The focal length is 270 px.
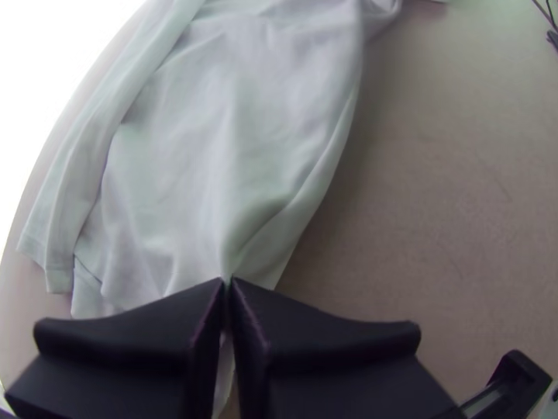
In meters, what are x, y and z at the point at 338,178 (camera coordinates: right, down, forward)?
(0.031, -0.016, 0.137)

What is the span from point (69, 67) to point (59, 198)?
0.50 metres

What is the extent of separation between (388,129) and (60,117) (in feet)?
1.64

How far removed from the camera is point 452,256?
0.11 metres

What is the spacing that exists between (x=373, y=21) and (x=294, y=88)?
0.338 feet

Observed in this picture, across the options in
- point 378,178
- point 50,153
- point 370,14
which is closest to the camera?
point 378,178

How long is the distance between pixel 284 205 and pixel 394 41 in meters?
0.16

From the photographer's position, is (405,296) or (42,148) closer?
(405,296)

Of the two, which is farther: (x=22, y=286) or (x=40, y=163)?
(x=40, y=163)

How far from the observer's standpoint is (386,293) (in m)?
0.11

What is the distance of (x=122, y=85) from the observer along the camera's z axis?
0.658 ft

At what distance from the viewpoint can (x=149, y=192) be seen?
158mm

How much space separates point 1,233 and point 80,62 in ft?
1.47

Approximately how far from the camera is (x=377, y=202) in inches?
5.03

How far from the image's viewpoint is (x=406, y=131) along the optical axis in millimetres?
135

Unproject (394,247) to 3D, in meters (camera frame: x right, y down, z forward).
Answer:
(0.055, 0.017, 0.118)

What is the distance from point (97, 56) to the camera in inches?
15.37

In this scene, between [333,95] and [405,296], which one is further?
[333,95]

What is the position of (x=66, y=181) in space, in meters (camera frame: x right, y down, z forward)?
(-0.184, -0.026, 0.179)

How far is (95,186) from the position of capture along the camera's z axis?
0.621 ft

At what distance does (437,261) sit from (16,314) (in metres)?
0.43

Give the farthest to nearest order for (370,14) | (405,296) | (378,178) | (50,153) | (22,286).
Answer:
(50,153) → (22,286) → (370,14) → (378,178) → (405,296)

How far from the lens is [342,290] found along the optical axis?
4.66 inches
